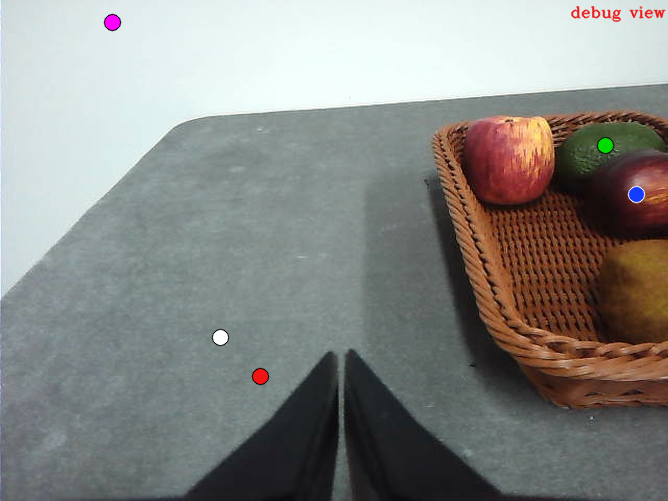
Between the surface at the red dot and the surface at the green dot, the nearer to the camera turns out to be the surface at the red dot.
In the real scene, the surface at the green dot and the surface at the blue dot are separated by 3 inches, point to point.
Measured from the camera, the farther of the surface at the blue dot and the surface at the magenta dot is the surface at the magenta dot.
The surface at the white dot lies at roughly 12 inches from the camera.
